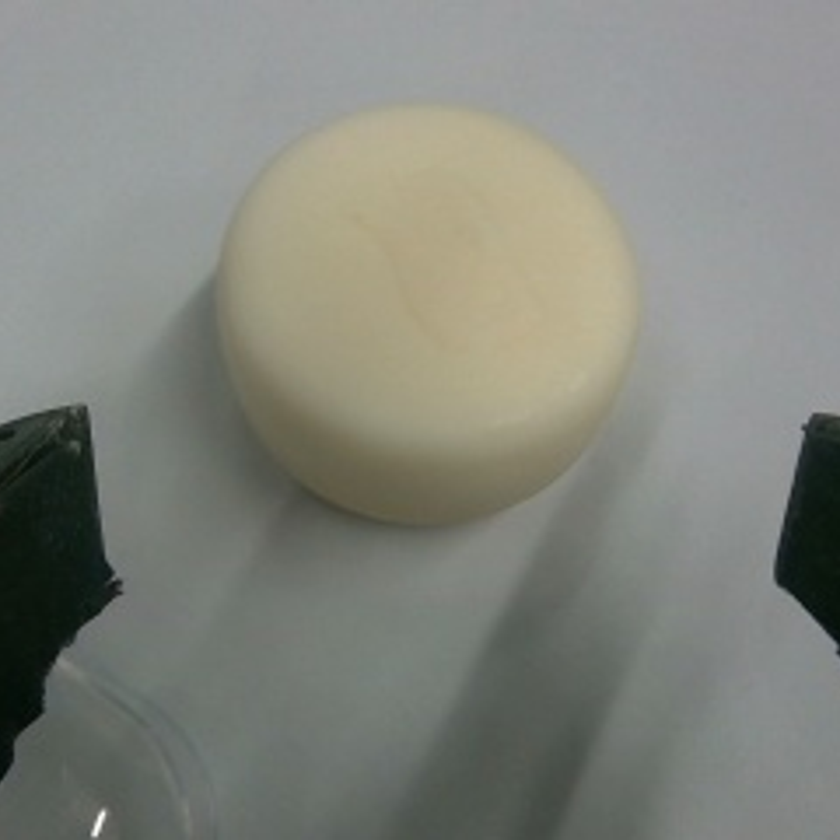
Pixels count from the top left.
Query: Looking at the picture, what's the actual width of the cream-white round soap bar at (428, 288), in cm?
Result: 6.1 centimeters
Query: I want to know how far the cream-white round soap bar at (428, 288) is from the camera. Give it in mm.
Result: 109 millimeters
